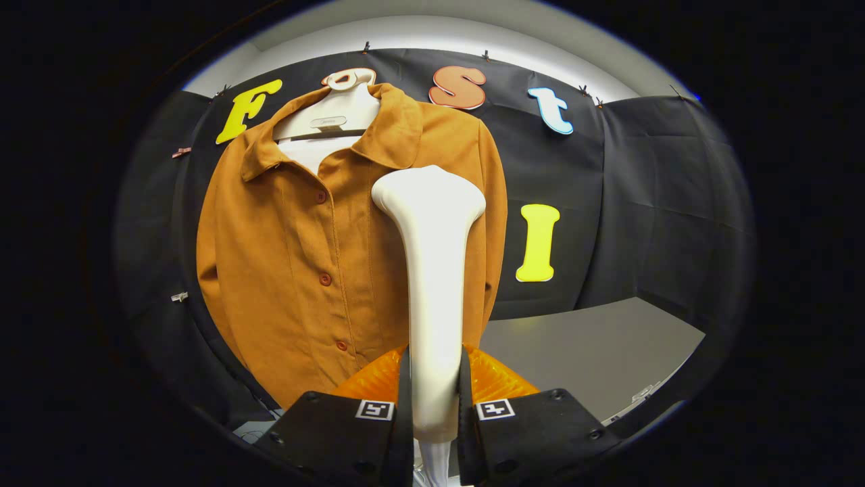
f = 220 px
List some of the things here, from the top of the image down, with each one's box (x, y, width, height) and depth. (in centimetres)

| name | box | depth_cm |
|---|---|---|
| brown button-up shirt | [197, 83, 310, 326] | 20.3 |
| blue and white letter | [528, 87, 45, 48] | 58.6 |
| yellow letter | [516, 204, 44, 78] | 69.7 |

